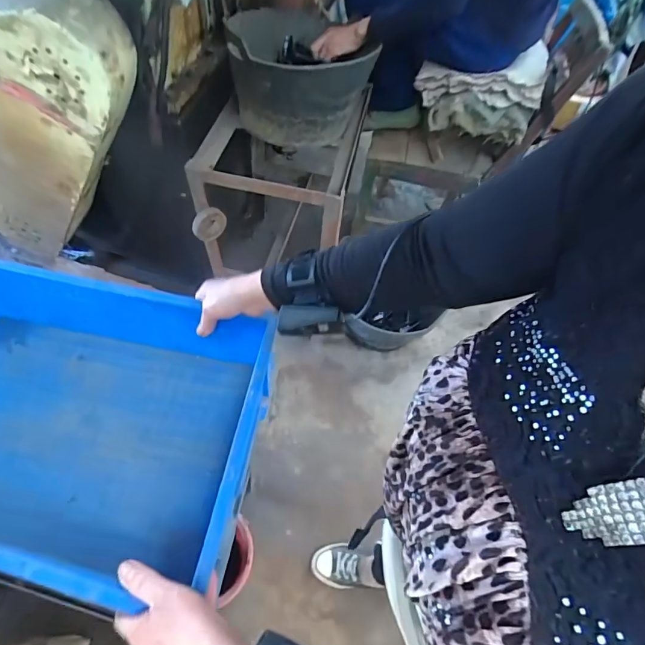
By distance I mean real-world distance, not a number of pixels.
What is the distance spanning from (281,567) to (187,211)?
3.589ft

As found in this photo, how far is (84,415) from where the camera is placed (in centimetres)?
61.8

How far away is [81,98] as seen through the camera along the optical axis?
2.676 feet

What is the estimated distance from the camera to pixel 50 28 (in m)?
0.711

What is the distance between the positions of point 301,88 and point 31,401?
81.9cm

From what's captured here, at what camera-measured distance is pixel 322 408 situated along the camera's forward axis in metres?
1.367

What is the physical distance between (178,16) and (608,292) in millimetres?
1084

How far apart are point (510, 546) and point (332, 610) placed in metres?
1.056

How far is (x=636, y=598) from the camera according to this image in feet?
0.520

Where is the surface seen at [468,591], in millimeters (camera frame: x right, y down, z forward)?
(70, 130, 210)

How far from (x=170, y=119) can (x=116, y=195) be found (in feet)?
1.271

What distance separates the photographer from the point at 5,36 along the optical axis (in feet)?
2.413

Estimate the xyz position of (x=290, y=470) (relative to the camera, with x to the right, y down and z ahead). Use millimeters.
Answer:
(-95, 424, 1207)

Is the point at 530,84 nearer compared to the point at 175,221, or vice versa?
the point at 530,84

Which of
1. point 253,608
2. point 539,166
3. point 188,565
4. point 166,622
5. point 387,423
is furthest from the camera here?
point 387,423

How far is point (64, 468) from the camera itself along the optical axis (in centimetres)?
58.2

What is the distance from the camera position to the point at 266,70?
871 mm

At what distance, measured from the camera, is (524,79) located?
3.872 feet

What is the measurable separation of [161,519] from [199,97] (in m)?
0.923

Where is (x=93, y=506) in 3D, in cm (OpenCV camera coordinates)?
(-31.0, 24.8, 55.2)

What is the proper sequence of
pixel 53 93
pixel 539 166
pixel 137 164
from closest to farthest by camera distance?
pixel 539 166
pixel 53 93
pixel 137 164

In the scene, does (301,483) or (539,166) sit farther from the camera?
(301,483)

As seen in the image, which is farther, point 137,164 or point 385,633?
point 137,164
